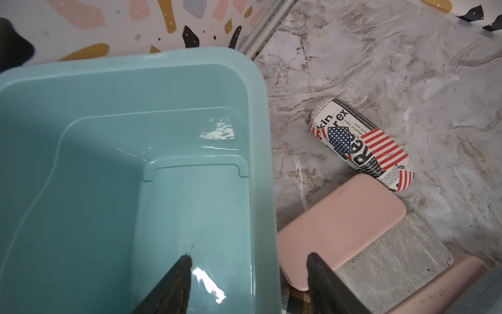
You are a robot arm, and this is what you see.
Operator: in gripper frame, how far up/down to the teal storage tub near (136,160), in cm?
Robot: Down: 4 cm.
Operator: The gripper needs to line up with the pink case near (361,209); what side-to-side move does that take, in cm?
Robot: Right: 14 cm.
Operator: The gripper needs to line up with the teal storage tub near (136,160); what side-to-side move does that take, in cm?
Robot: Left: 18 cm.
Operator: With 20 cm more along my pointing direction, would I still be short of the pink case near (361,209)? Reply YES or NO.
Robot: NO.
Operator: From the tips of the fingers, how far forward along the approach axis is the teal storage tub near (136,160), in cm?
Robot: 19 cm.
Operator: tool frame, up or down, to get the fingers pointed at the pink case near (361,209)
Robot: Down.
